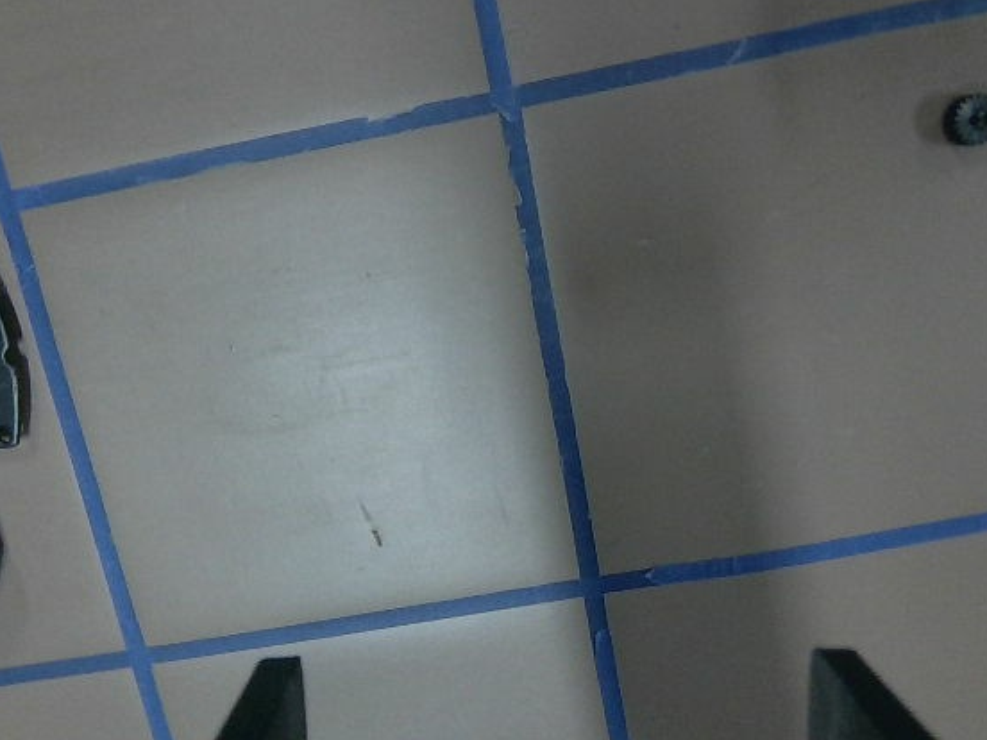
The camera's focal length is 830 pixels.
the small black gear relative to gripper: right by 19.9 centimetres / up by 14.7 centimetres / forward by 22.2 centimetres
